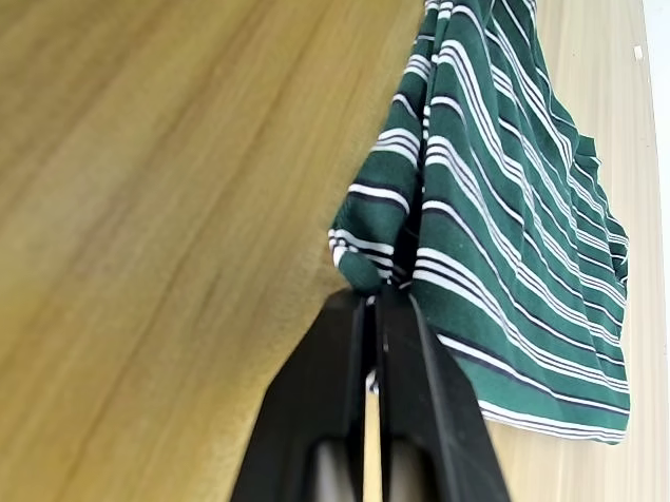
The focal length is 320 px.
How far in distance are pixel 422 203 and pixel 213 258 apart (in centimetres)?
7.1

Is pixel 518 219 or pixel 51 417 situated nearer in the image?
pixel 51 417

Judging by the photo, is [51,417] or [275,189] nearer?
[51,417]

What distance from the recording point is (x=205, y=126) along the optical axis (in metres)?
0.098

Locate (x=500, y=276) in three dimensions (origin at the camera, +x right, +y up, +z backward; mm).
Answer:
(78, -12, -150)

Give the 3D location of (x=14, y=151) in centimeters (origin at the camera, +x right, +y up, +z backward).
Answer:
(-7.8, 2.4, -7.9)

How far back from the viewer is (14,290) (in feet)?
0.246

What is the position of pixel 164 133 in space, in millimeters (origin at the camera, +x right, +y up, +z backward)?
(-49, 33, -94)

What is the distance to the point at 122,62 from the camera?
0.092 meters

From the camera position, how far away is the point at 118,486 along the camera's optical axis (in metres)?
0.079

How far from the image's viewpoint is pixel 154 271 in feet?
0.293

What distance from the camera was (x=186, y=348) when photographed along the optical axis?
0.090 metres

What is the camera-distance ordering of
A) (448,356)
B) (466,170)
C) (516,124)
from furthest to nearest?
(516,124), (466,170), (448,356)

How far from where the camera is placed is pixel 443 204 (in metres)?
0.115

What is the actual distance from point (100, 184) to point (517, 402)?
0.189m

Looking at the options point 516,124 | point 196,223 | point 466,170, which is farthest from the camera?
point 516,124

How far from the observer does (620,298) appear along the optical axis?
0.293m

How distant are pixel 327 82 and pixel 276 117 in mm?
28

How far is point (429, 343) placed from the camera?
6.7cm

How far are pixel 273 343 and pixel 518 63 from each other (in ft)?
0.771

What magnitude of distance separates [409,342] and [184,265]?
0.215 ft

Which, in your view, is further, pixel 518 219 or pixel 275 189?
pixel 518 219

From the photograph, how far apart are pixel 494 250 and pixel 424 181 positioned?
58mm
